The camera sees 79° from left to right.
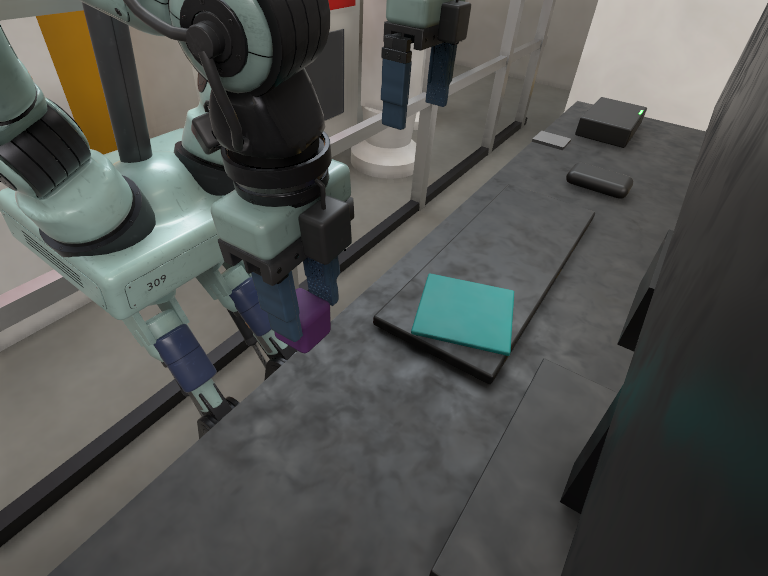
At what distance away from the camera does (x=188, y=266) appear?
788 millimetres

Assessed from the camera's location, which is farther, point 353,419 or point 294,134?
point 353,419

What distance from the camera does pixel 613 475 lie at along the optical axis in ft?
0.424

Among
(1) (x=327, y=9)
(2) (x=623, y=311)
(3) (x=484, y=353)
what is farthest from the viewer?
(2) (x=623, y=311)

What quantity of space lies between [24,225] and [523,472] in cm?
81.1

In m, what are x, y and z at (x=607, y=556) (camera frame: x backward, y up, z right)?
(-0.098, -0.057, 0.047)

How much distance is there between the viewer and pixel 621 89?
244.2cm

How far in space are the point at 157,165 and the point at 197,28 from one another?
65.8cm

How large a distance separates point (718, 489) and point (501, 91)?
10.031 feet

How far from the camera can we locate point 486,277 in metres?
0.717

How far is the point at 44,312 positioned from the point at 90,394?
42.0cm

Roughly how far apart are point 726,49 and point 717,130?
8.082 ft

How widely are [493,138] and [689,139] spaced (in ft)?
6.039

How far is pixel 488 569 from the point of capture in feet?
1.323

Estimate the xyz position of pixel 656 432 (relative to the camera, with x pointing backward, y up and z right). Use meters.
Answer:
(-0.106, -0.033, 0.062)

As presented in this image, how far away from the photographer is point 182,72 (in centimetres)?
192.1

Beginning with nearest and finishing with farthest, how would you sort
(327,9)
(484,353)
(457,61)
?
(327,9)
(484,353)
(457,61)

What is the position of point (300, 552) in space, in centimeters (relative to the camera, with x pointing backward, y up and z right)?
(-42.1, -24.0, -7.6)

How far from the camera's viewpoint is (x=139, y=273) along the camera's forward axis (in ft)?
2.317

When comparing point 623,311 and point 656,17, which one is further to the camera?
point 656,17

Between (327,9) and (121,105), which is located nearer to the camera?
(327,9)

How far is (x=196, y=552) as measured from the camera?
41.6 cm

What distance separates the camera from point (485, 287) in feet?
2.249
